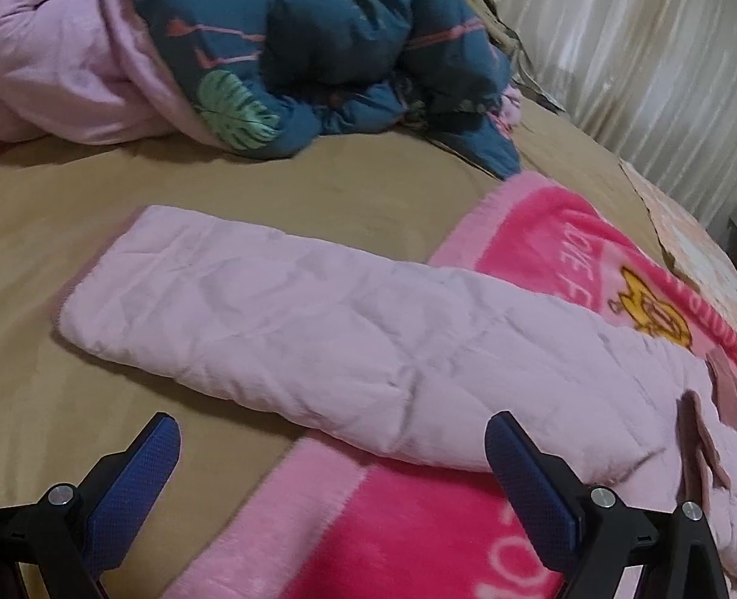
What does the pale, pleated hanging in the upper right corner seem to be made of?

Thin, shiny fabric

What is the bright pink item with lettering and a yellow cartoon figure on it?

It is a blanket.

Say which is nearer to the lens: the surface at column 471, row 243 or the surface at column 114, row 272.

The surface at column 114, row 272 sits closer.

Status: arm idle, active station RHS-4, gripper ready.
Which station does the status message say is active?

The active station is RHS-4.

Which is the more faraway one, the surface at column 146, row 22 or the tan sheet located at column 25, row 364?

The surface at column 146, row 22 is more distant.

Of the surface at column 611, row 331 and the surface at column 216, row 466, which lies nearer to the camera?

the surface at column 216, row 466

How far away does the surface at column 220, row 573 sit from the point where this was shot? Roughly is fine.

Approximately 14 cm.

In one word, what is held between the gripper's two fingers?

Nothing

